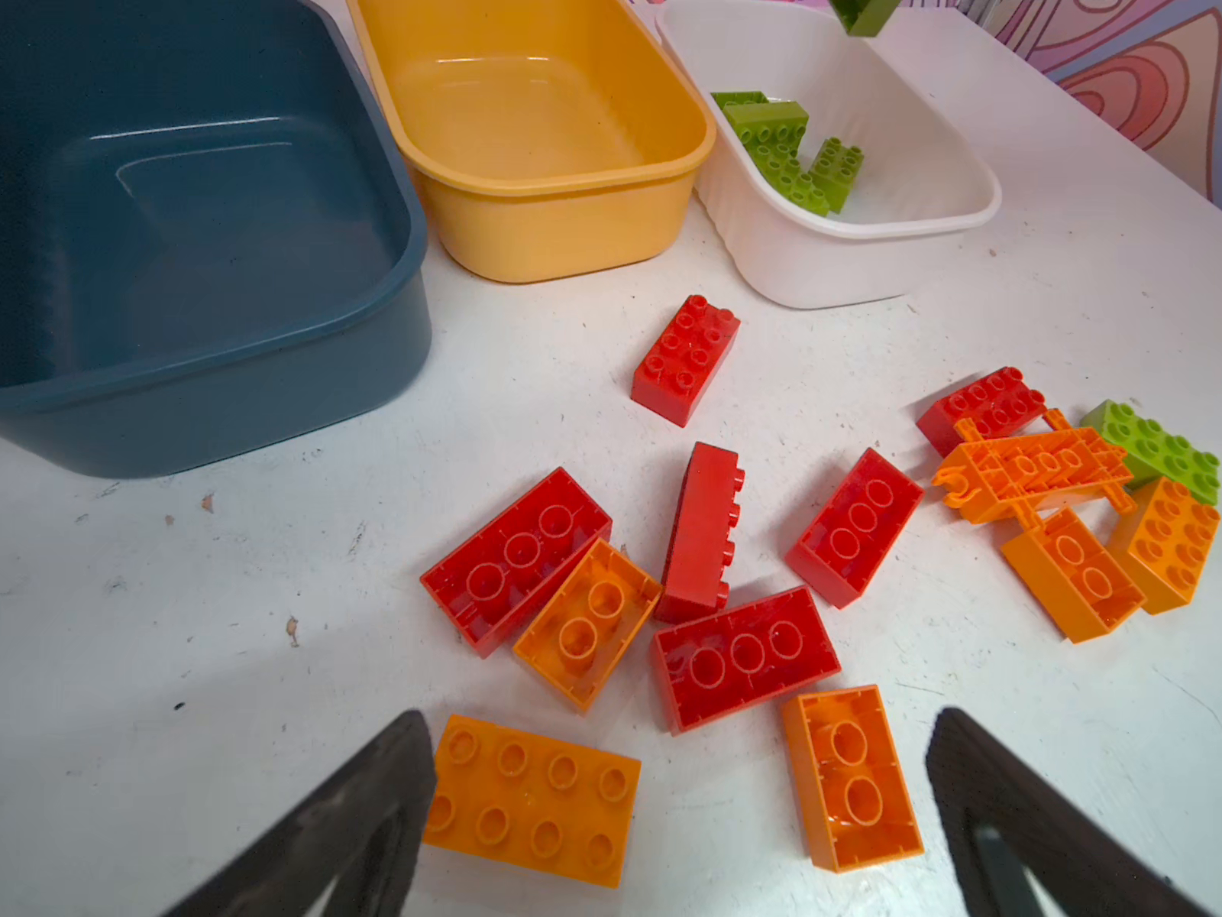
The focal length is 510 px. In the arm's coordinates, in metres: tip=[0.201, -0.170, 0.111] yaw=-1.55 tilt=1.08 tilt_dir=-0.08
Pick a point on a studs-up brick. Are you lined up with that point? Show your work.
Studs-up brick: at (535, 800)
Going straight down, the gripper lands at: (625, 781)
Offset right in the picture ≈ -0.027 m
Offset up in the picture ≈ -0.005 m
Picture right, in the arm's axes = (cos(yaw), sin(yaw)) = (cos(-1.55), sin(-1.55)) = (0.021, -1.000)
Picture up, in the arm's axes = (-sin(yaw), cos(yaw)) = (1.000, 0.021)
Move = offset right * picture right + offset up * picture up = -0.027 * (0.021, -1.000) + (-0.005) * (1.000, 0.021) = (-0.006, 0.027) m
New position = tip + move = (0.201, -0.170) + (-0.006, 0.027) = (0.195, -0.143) m
Length of the move = sqrt((-0.006)^2 + 0.027^2) = 0.028 m
Lined up (within 0.02 m)? 0.028 >= 0.02, so no
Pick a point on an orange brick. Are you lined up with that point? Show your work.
Orange brick: at (861, 829)
Going straight down, the gripper lands at: (625, 781)
Offset right in the picture ≈ 0.080 m
Offset up in the picture ≈ -0.013 m
Picture right, in the arm's axes = (cos(yaw), sin(yaw)) = (cos(-1.55), sin(-1.55)) = (0.021, -1.000)
Picture up, in the arm's axes = (-sin(yaw), cos(yaw)) = (1.000, 0.021)
Move = offset right * picture right + offset up * picture up = 0.080 * (0.021, -1.000) + (-0.013) * (1.000, 0.021) = (-0.011, -0.080) m
New position = tip + move = (0.201, -0.170) + (-0.011, -0.080) = (0.190, -0.250) m
Length of the move = sqrt((-0.011)^2 + (-0.080)^2) = 0.081 m
Lined up (within 0.02 m)? 0.081 >= 0.02, so no
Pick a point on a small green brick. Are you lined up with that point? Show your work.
Small green brick: at (1162, 456)
Going straight down, the gripper lands at: (625, 781)
Offset right in the picture ≈ 0.288 m
Offset up in the picture ≈ 0.142 m
Picture right, in the arm's axes = (cos(yaw), sin(yaw)) = (cos(-1.55), sin(-1.55)) = (0.021, -1.000)
Picture up, in the arm's axes = (-sin(yaw), cos(yaw)) = (1.000, 0.021)
Move = offset right * picture right + offset up * picture up = 0.288 * (0.021, -1.000) + 0.142 * (1.000, 0.021) = (0.148, -0.285) m
New position = tip + move = (0.201, -0.170) + (0.148, -0.285) = (0.349, -0.455) m
Length of the move = sqrt(0.148^2 + (-0.285)^2) = 0.321 m
Lined up (within 0.02 m)? 0.321 >= 0.02, so no
